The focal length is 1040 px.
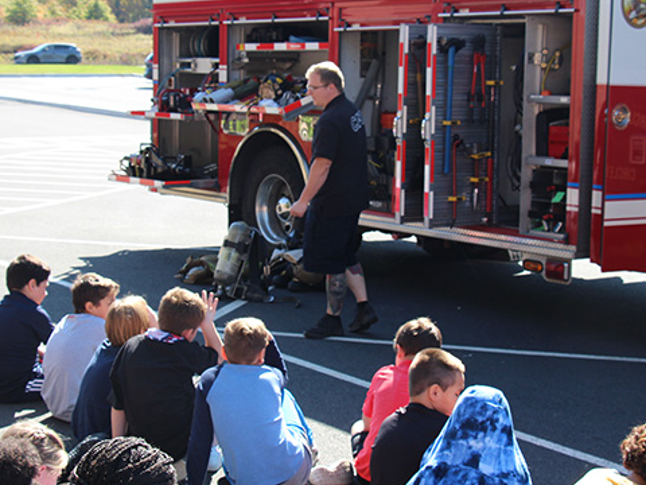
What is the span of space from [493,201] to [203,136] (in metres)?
4.34

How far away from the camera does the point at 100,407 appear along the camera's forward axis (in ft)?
17.4

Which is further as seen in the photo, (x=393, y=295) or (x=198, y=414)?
(x=393, y=295)

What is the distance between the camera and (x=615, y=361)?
23.8ft

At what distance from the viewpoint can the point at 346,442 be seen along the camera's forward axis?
5797 mm

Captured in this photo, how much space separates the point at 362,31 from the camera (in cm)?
971

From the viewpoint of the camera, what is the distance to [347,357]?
743cm

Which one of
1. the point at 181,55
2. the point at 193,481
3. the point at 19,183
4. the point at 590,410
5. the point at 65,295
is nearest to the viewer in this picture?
the point at 193,481

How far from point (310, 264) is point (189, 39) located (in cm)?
489

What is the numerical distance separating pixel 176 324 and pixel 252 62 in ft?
20.4

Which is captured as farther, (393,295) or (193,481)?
(393,295)

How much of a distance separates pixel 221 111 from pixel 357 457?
6.06 metres

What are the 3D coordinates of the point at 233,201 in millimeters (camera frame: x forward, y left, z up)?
(10714, 918, 422)

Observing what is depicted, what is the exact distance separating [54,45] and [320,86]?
177 ft

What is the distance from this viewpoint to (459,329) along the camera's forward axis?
8.19 metres

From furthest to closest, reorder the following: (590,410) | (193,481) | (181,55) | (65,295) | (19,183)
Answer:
(19,183) > (181,55) > (65,295) > (590,410) > (193,481)

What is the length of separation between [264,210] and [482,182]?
267 centimetres

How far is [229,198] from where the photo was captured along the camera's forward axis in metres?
10.7

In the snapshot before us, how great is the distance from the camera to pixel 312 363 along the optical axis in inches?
287

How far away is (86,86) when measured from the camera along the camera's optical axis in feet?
139

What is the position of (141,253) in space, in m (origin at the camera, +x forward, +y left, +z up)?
(11.19, 1.94, -0.12)

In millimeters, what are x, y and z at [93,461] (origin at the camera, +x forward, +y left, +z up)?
(2297, 503, -479)

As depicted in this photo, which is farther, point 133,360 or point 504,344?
point 504,344
